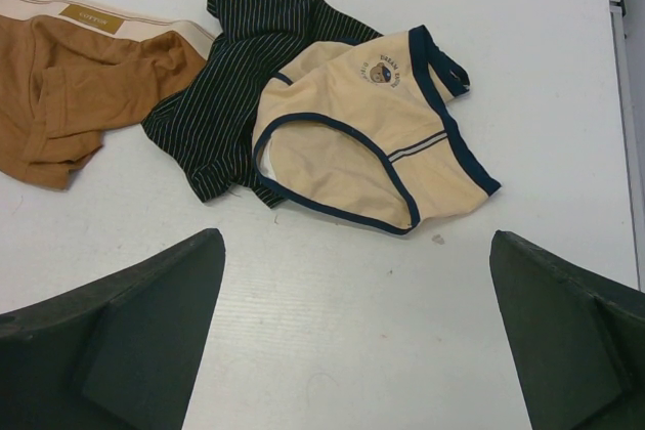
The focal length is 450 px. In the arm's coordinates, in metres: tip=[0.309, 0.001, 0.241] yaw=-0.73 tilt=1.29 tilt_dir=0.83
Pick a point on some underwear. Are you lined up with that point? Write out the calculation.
Underwear: pixel (62, 67)
Where the gripper would land if lowered straight down: (350, 323)
Error right in the picture ≈ -0.291 m
Error up in the picture ≈ 0.243 m
Picture right, in the arm's axes = (cos(yaw), sin(yaw)) = (cos(-0.73), sin(-0.73)) = (0.745, -0.667)
Picture up, in the arm's axes = (-sin(yaw), cos(yaw)) = (0.667, 0.745)
Move = error right * picture right + error up * picture up = -0.291 * (0.745, -0.667) + 0.243 * (0.667, 0.745) = (-0.055, 0.375) m
Target = tip + move = (0.309, 0.001) + (-0.055, 0.375) = (0.254, 0.376) m
Length of the move = sqrt((-0.055)^2 + 0.375^2) = 0.379 m
Lined up (within 0.02 m)? 0.379 >= 0.02, so no
